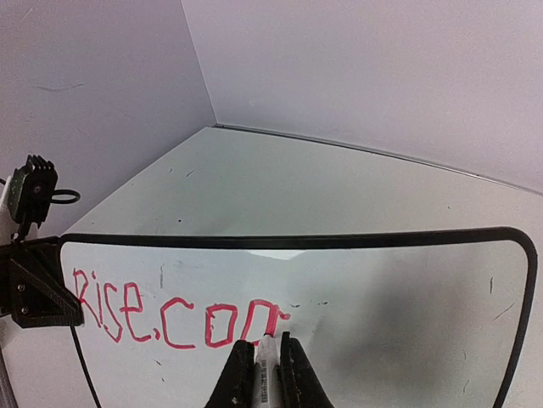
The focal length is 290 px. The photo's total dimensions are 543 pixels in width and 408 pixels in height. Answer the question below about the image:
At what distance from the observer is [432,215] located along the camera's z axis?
0.37 meters

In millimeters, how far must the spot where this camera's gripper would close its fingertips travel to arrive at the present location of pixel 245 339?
48

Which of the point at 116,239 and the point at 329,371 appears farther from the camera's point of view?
the point at 116,239

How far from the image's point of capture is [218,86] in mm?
723

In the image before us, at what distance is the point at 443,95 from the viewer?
1.328 ft

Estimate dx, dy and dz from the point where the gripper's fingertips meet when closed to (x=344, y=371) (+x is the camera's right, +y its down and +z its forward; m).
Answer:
(0.036, 0.030, 0.029)

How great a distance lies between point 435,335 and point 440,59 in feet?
1.45

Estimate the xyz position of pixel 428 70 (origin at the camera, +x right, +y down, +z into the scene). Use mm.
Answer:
(270, -219, 397)

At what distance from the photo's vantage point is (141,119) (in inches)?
25.14

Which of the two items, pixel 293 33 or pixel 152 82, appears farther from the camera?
pixel 152 82

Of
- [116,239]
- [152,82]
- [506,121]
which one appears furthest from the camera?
[152,82]

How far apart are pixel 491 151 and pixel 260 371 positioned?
527 mm

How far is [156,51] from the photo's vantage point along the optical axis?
60.8cm

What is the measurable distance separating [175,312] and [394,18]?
498 mm

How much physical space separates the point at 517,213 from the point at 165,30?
2.670ft

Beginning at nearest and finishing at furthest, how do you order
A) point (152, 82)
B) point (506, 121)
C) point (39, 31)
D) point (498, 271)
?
point (498, 271) → point (506, 121) → point (39, 31) → point (152, 82)

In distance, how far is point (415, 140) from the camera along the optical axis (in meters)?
0.49

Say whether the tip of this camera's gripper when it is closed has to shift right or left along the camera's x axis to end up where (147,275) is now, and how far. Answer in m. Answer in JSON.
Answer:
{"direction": "left", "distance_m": 0.068}

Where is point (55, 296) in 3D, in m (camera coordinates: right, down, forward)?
(-0.155, 0.068, 0.171)

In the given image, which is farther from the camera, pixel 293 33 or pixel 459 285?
pixel 293 33

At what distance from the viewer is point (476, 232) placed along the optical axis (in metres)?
0.10

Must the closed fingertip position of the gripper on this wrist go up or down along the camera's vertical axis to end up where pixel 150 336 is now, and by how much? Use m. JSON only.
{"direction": "down", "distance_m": 0.029}

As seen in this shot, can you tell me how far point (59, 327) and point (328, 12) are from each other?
2.233 ft

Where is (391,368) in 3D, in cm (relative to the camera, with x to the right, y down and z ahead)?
(6.0, 7.8, 11.6)

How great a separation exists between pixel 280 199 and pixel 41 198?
1.136 ft

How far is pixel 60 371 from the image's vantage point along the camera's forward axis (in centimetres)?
28.1

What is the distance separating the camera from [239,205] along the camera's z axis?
480mm
